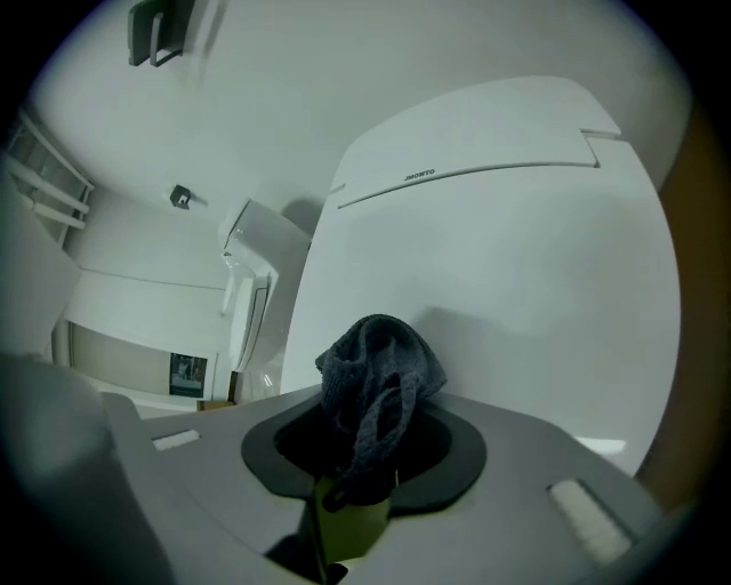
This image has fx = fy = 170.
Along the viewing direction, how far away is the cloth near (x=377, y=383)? Roughly 8.0 cm.
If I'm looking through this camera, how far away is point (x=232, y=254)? Its depth is about 76.9 cm.
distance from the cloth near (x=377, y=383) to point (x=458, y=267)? About 9.6 cm, straight-line.
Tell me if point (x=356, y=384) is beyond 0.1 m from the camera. No
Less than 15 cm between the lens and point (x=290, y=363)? No
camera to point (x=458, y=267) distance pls It's 11.6 cm away.
